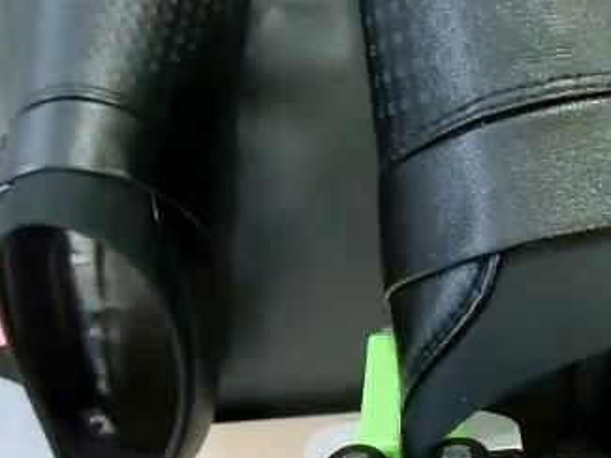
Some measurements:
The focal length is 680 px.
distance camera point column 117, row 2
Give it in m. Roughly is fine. 0.20 meters
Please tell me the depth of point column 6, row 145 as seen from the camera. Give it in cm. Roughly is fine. 20 centimeters
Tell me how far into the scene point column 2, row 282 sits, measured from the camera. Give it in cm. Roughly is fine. 21 centimeters
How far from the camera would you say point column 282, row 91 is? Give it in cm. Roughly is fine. 27 centimeters
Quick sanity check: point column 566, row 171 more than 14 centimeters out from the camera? no
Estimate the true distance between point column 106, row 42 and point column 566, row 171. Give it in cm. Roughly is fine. 15 centimeters
